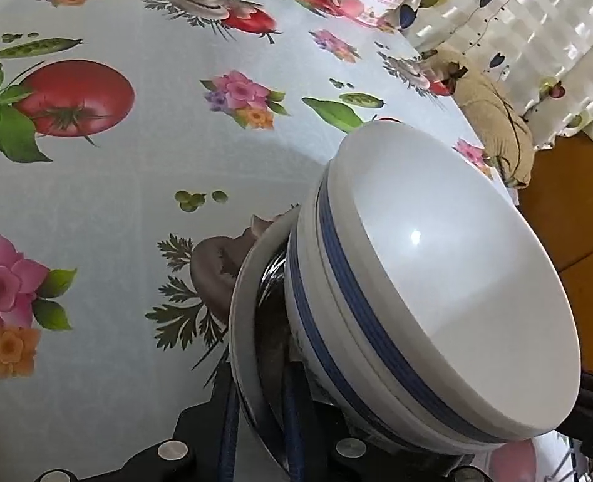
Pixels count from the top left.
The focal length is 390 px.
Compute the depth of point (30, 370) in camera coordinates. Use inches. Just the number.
4.2

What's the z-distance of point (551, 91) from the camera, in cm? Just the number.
71.9

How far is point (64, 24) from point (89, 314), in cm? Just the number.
20.5

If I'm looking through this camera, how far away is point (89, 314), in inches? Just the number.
5.0

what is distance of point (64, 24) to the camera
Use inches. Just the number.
7.7

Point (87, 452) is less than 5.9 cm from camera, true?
No

